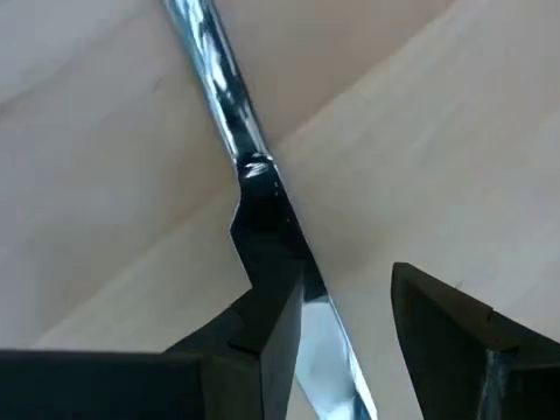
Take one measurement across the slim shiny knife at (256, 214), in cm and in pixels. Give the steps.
True size ≈ 1.6 cm
Endpoints: (231, 225), (289, 202)
Size in pixels = sqrt((289 - 231)^2 + (225 - 202)^2) = 62 px
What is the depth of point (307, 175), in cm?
10.1
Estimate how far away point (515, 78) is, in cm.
11.0
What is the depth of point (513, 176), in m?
0.115
